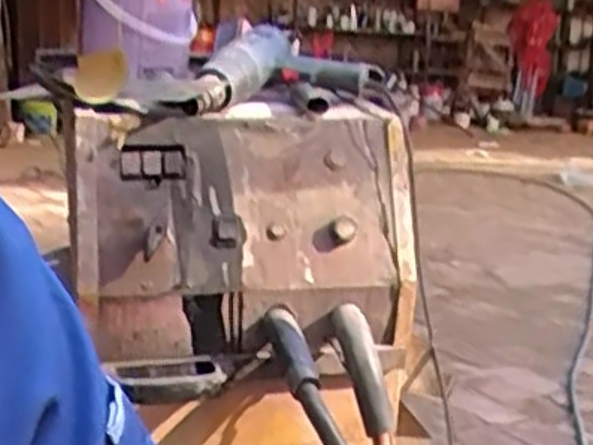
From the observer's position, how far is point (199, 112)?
3.506ft

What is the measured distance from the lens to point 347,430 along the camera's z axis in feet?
3.36

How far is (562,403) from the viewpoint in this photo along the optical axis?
2049mm

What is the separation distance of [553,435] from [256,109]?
1.16 m

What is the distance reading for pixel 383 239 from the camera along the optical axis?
1.04m

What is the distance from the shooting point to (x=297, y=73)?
1.15 metres

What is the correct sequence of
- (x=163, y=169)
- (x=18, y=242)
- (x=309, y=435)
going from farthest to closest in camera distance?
(x=309, y=435) → (x=163, y=169) → (x=18, y=242)

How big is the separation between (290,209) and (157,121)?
17.7cm

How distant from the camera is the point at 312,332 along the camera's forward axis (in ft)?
3.49

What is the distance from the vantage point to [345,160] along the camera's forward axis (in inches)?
42.01

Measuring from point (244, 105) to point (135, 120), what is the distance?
0.15 m

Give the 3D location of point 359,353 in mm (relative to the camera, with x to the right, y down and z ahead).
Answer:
(69, 144, 1020)

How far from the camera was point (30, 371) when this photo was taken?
23.9 centimetres

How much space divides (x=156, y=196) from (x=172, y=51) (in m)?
0.30

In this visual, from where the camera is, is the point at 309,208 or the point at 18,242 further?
the point at 309,208

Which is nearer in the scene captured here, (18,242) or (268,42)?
(18,242)

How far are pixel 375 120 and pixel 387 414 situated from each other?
33.3 cm

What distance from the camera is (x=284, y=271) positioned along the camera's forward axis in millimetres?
1034

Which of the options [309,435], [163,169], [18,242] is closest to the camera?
[18,242]

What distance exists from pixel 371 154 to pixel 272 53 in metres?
0.20

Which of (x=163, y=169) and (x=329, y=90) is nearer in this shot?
(x=163, y=169)

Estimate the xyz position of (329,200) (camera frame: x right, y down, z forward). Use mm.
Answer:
(37, -24, 1054)

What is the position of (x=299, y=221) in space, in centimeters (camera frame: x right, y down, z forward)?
(0.3, -0.1, 103.4)
